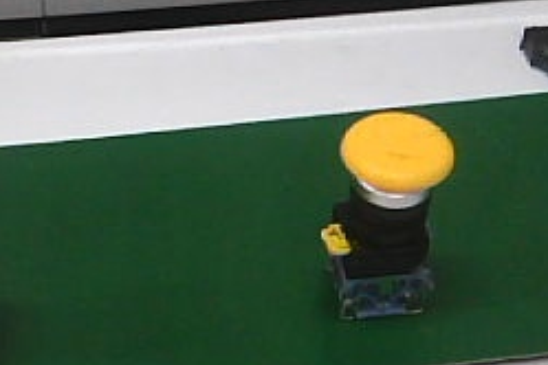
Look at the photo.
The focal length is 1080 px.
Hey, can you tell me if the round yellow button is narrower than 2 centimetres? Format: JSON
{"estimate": false}
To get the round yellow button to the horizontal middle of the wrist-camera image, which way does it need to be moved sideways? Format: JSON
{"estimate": "left"}
